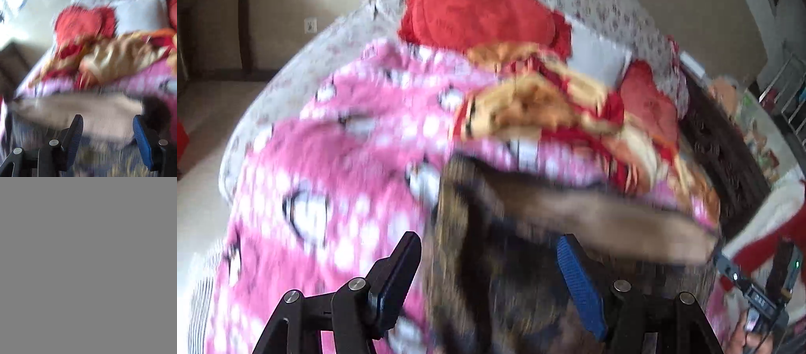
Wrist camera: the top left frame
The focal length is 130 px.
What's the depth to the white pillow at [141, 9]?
49.4 cm
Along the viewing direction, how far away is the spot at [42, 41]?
138.7 cm
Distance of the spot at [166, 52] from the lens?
25.4 cm
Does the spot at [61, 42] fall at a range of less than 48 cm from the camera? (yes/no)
No
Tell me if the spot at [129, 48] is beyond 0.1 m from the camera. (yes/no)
Yes
